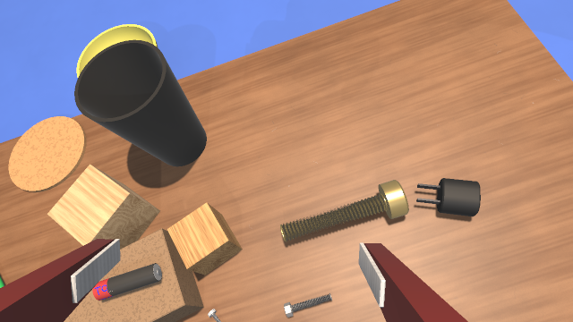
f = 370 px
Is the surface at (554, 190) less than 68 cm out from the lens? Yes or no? yes
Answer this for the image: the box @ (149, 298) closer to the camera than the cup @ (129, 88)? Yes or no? yes
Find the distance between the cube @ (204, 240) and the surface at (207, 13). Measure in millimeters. 300 mm
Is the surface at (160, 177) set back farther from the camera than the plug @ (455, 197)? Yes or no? yes
